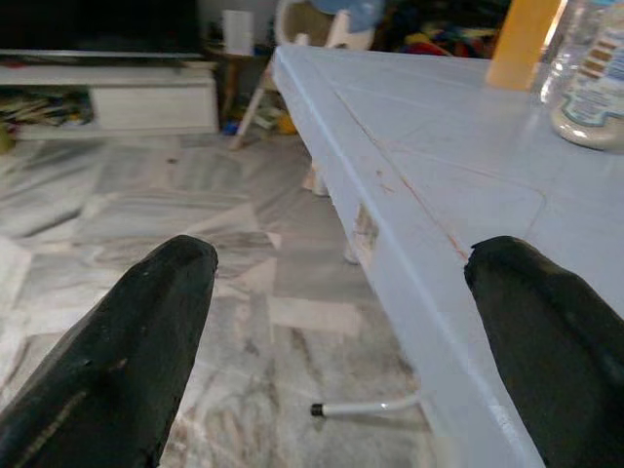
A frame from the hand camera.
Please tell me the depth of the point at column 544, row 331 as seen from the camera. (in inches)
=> approx. 2.8 in
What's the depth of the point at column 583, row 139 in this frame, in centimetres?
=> approx. 35.2 cm
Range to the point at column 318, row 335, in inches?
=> approx. 42.2 in
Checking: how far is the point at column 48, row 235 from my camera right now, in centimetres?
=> approx. 133.2 cm
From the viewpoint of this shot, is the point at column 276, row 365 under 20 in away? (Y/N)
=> N
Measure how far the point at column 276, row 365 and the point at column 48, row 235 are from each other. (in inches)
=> approx. 36.3 in
